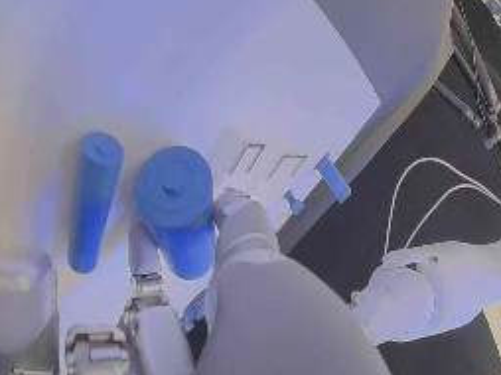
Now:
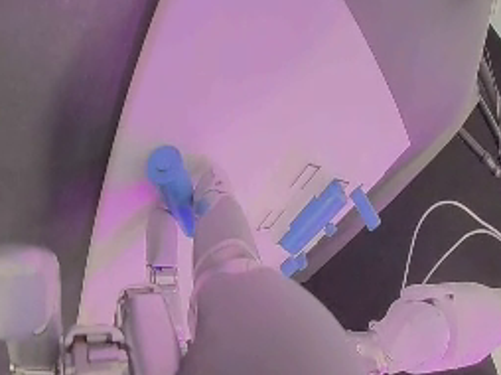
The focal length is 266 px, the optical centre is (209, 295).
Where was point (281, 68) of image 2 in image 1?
[182, 39]
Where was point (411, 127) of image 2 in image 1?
[381, 88]
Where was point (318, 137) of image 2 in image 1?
[259, 112]
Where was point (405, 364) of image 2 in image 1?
[390, 333]
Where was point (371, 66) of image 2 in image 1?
[316, 19]
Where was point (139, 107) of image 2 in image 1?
[0, 140]
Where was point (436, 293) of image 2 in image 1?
[419, 256]
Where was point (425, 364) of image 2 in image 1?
[411, 331]
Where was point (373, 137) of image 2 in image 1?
[333, 102]
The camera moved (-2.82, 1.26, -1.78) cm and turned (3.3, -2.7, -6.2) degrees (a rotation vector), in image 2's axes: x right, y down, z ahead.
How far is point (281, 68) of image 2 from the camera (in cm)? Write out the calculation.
Same point in image 1: (182, 39)
Lens distortion: too large to triangulate
Depth by eye: about 9.4 cm
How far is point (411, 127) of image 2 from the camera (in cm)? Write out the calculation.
Same point in image 1: (381, 88)
Lens distortion: too large to triangulate
Depth by eye: about 23.6 cm
